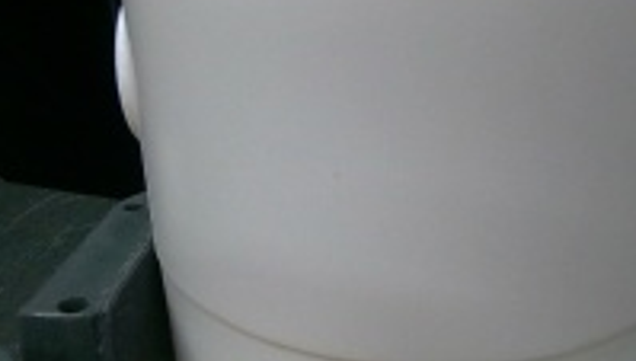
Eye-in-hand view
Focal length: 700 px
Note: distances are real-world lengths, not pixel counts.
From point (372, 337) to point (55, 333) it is 33 millimetres.
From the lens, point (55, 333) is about 71 millimetres away.
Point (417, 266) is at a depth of 58 millimetres.
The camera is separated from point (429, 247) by 58 millimetres.
